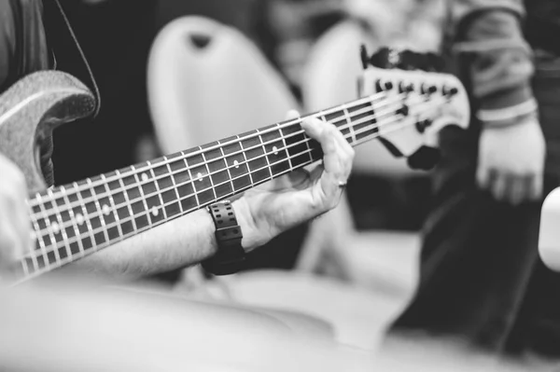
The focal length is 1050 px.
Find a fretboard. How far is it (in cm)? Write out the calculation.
Location: (182, 183)
Edge pixels: (22, 261), (400, 104)
Size in pixels = √((400 - 22)² + (261 - 104)²) = 409 px
Actual size ≈ 56.5 cm
Depth = focal length × actual size / size in pixels = 1050 × 56.5 / 409 = 145.0 cm
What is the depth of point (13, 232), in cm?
116.2
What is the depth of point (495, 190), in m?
1.906
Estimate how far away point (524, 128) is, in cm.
185.1
